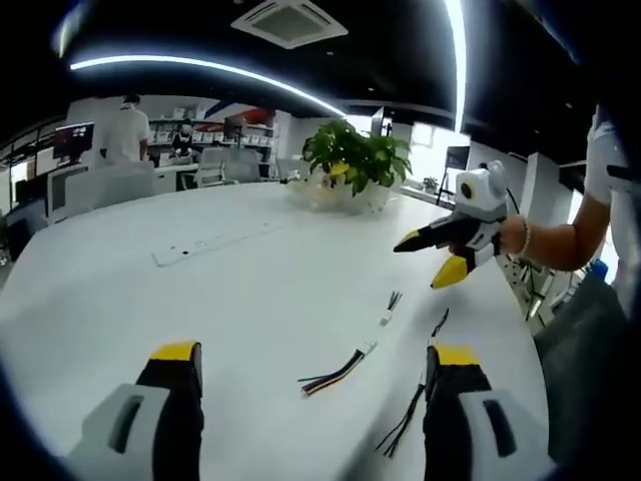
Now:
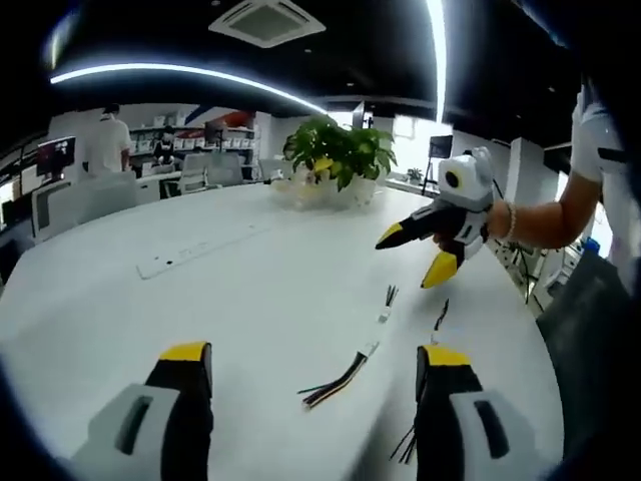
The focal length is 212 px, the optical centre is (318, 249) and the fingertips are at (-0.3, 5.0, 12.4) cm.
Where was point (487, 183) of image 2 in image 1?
[500, 195]
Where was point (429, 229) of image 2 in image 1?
[445, 239]
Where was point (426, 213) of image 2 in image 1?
[442, 223]
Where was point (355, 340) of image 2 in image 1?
[355, 338]
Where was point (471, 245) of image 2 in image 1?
[481, 251]
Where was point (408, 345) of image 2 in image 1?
[406, 347]
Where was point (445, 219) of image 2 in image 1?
[459, 229]
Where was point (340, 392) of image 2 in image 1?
[337, 383]
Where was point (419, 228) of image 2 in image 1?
[435, 236]
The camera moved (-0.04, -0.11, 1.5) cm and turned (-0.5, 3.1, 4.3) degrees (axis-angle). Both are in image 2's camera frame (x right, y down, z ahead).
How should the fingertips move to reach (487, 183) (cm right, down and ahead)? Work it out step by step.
In image 1: (500, 195)
Lens distortion: too large to triangulate
Depth ≈ 18.8 cm
Right of the camera ≈ 20.7 cm
Down from the camera ≈ -8.0 cm
From the fingertips = (right, down, depth) − fingertips = (20.7, -8.0, 18.8) − (-0.3, 5.0, 12.4) = (21.0, -13.0, 6.4) cm
Between the fingers? no
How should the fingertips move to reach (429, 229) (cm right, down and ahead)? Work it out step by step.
In image 1: (445, 239)
Lens distortion: too large to triangulate
Depth ≈ 26.1 cm
Right of the camera ≈ 15.2 cm
Down from the camera ≈ -2.6 cm
From the fingertips = (right, down, depth) − fingertips = (15.2, -2.6, 26.1) − (-0.3, 5.0, 12.4) = (15.5, -7.6, 13.7) cm
Between the fingers? no
